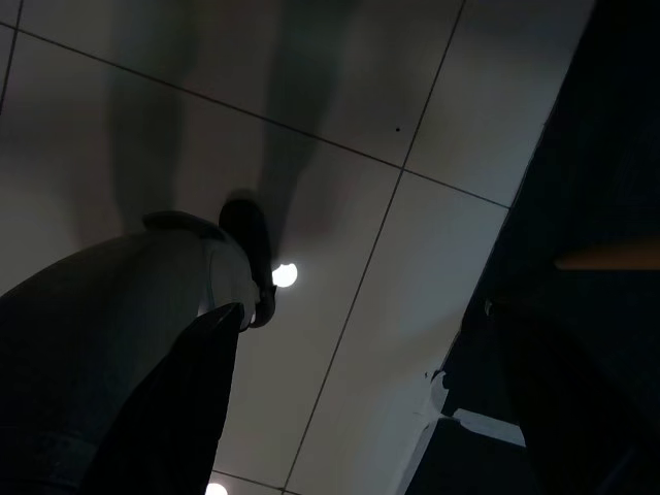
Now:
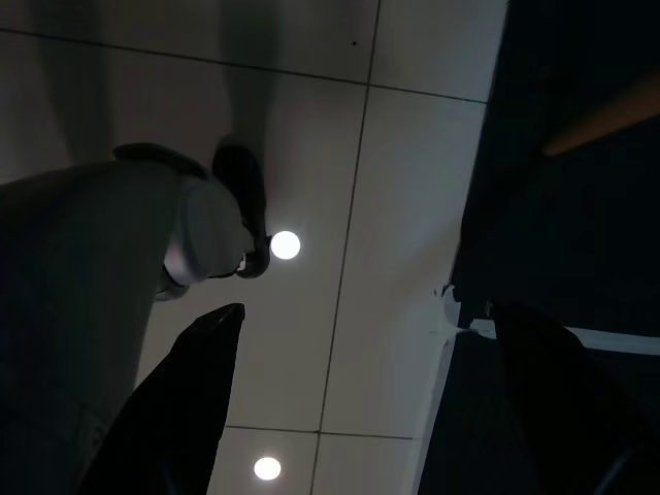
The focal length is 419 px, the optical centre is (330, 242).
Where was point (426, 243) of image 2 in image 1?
[427, 327]
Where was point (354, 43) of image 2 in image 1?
[397, 129]
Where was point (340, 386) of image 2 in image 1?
[315, 447]
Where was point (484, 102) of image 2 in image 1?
[507, 207]
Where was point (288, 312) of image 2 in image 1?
[279, 365]
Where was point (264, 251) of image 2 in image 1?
[269, 301]
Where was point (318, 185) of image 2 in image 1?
[335, 250]
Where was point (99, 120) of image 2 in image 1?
[144, 149]
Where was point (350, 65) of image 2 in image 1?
[389, 148]
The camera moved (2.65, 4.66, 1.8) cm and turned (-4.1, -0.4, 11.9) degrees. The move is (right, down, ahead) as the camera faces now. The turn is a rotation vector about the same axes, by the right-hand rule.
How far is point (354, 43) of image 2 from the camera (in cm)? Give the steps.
Same point in image 1: (397, 129)
Lens distortion: small
Without the rotation = (397, 129) rotated by (4.1, 0.4, -11.9) degrees = (373, 84)
Parallax in y = 84 - 43 = 41 px
Pixels from centre = 84 - 242 = -158 px
Depth = (focal length * move down - pixels from centre * move ahead) / parallax = (419 * 4.66 - (-158) * 1.8) / 41 = (1952.54 - (-284.4)) / 41 = 2236.94 / 41 = 54.6 cm
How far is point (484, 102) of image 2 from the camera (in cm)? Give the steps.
Same point in image 1: (507, 207)
Lens distortion: small
Without the rotation = (507, 207) rotated by (4.1, 0.4, -11.9) degrees = (498, 140)
Parallax in y = 140 - 102 = 38 px
Pixels from centre = 140 - 242 = -102 px
Depth = (focal length * move down - pixels from centre * move ahead) / parallax = (419 * 4.66 - (-102) * 1.8) / 38 = (1952.54 - (-183.6)) / 38 = 2136.14 / 38 = 56.2 cm
